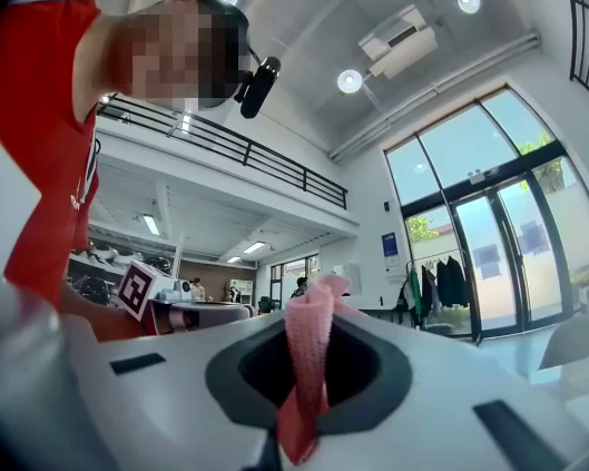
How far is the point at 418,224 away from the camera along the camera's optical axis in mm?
2710

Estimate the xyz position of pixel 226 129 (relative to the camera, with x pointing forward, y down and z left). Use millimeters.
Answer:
(2569, -1825, 1242)

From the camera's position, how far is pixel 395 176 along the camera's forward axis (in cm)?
326.3

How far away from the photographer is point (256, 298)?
21.734 ft

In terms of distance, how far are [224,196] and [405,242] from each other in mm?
3149

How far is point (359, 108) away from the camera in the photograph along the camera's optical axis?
371.2 centimetres

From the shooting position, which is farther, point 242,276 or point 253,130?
point 242,276

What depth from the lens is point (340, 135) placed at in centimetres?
460.8

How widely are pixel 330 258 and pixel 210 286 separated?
4.66 metres

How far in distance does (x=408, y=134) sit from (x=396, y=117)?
19.33 inches

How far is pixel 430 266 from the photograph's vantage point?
2.20m

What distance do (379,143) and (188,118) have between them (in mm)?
4106

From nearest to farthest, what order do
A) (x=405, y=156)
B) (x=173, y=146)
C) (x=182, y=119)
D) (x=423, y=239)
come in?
1. (x=173, y=146)
2. (x=182, y=119)
3. (x=423, y=239)
4. (x=405, y=156)

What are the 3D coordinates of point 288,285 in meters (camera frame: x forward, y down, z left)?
(5.778, 1.751, 0.213)

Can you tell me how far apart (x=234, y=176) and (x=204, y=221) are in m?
1.78

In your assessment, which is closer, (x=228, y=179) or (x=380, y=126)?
(x=228, y=179)

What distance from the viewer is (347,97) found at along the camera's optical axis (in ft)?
11.37

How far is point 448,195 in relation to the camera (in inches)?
88.18

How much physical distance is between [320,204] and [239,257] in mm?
3886

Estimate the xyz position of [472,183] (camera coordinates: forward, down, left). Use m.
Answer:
(1.853, -0.882, -3.058)

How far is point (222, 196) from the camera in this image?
2.25 metres

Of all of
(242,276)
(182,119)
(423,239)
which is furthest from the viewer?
(242,276)

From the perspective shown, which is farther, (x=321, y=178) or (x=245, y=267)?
(x=245, y=267)
